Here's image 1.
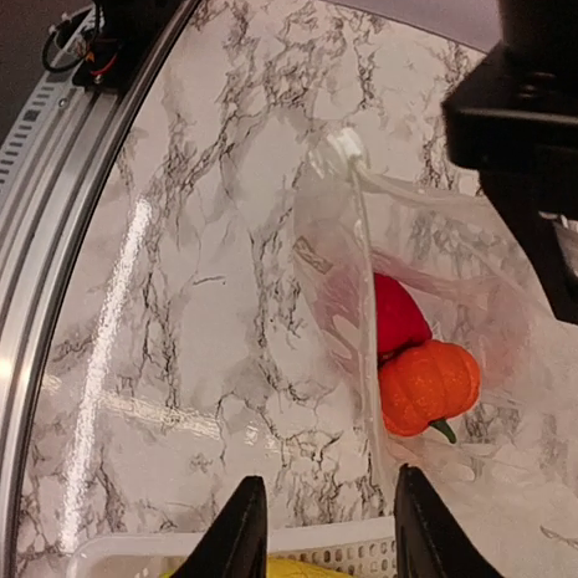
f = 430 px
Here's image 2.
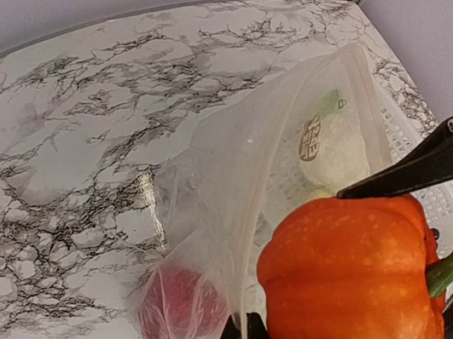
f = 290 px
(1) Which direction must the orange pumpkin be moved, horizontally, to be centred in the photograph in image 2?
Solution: left
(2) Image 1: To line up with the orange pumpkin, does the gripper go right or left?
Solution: right
